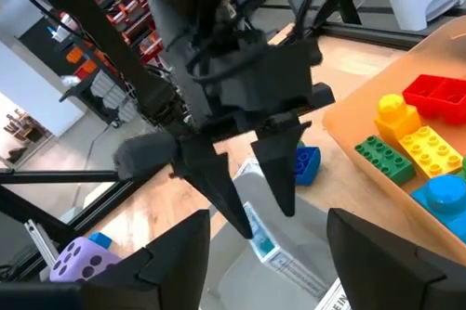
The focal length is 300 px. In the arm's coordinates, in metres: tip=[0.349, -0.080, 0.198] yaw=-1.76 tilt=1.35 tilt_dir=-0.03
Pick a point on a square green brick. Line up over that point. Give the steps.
Square green brick: pixel (395, 166)
Where the gripper would land: below the picture
Offset right in the picture ≈ 0.065 m
Offset up in the picture ≈ 0.166 m
Picture right, in the arm's axes = (cos(yaw), sin(yaw)) = (cos(-1.76), sin(-1.76)) = (-0.188, -0.982)
Picture up, in the arm's axes = (-sin(yaw), cos(yaw)) = (0.982, -0.188)
Move = offset right · picture right + offset up · picture up = 0.065 · (-0.188, -0.982) + 0.166 · (0.982, -0.188) = (0.151, -0.095) m
New position = tip + move = (0.349, -0.080) + (0.151, -0.095) = (0.500, -0.175) m
Length of the move = √(0.151² + (-0.095)²) = 0.178 m
Lined up to begin with (within 0.02 m)? 0.178 ≥ 0.02, so no
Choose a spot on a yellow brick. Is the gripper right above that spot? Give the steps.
Yellow brick: pixel (436, 158)
Where the gripper would land: below the picture
Offset right in the picture ≈ 0.099 m
Offset up in the picture ≈ 0.153 m
Picture right, in the arm's axes = (cos(yaw), sin(yaw)) = (cos(-1.76), sin(-1.76)) = (-0.188, -0.982)
Picture up, in the arm's axes = (-sin(yaw), cos(yaw)) = (0.982, -0.188)
Move = offset right · picture right + offset up · picture up = 0.099 · (-0.188, -0.982) + 0.153 · (0.982, -0.188) = (0.132, -0.126) m
New position = tip + move = (0.349, -0.080) + (0.132, -0.126) = (0.481, -0.206) m
Length of the move = √(0.132² + (-0.126)²) = 0.182 m
Lined up (within 0.02 m)? 0.182 ≥ 0.02, so no
